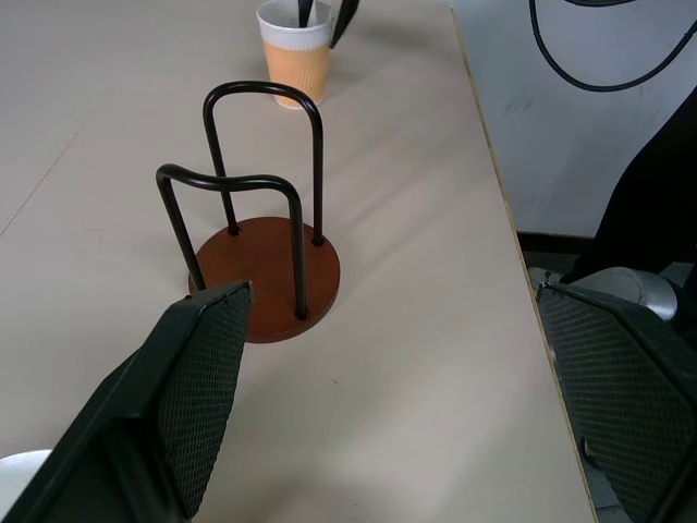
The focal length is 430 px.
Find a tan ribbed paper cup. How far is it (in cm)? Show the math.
Location: (296, 51)
Edge pixels: (265, 51), (328, 51)
Size in the image = 328 - 265 = 63 px
Real size ≈ 6.1 cm
Depth = focal length · real size / size in the image = 430 · 6.1 / 63 = 41.6 cm
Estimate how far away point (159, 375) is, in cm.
6.2
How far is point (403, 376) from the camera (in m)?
0.267
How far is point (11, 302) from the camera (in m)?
0.290
